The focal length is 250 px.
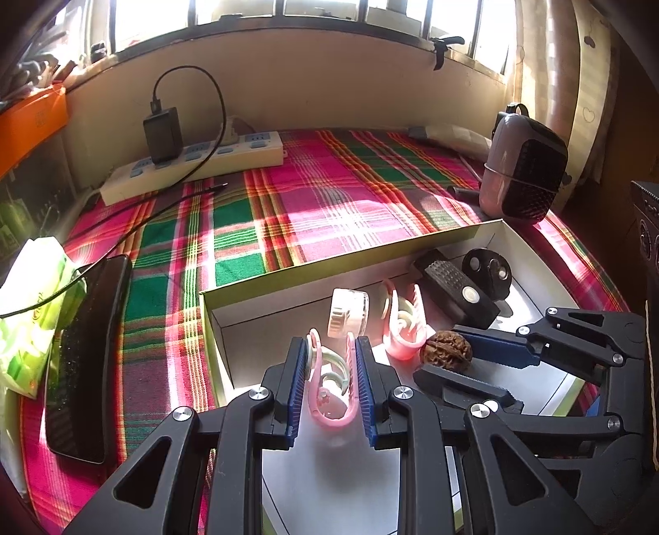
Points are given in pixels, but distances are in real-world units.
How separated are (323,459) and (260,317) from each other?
0.290 ft

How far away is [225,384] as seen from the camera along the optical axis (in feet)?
0.345

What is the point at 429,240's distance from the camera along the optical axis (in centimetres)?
16.1

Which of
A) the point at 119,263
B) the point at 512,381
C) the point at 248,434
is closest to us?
the point at 248,434

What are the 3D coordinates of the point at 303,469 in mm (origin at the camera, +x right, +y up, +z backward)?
(-12, -90, -96)

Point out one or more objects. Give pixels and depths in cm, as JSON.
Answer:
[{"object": "box", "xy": [349, 257], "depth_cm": 14.2}, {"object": "pink clip", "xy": [329, 394], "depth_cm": 10.9}]

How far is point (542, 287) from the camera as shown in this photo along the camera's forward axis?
0.160 meters

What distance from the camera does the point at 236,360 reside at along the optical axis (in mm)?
129

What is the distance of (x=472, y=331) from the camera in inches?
5.00

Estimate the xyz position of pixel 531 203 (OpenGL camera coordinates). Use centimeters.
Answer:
(23.7, 9.0, -21.8)

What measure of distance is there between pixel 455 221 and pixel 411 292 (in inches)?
5.39

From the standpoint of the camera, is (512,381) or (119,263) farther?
(119,263)

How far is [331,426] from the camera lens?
0.330 feet

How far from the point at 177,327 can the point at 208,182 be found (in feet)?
0.629

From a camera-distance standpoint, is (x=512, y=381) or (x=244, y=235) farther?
(x=244, y=235)

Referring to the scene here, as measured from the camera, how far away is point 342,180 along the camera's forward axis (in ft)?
0.892

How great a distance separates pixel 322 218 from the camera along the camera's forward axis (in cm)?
21.8

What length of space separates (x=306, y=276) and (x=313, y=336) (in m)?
0.033
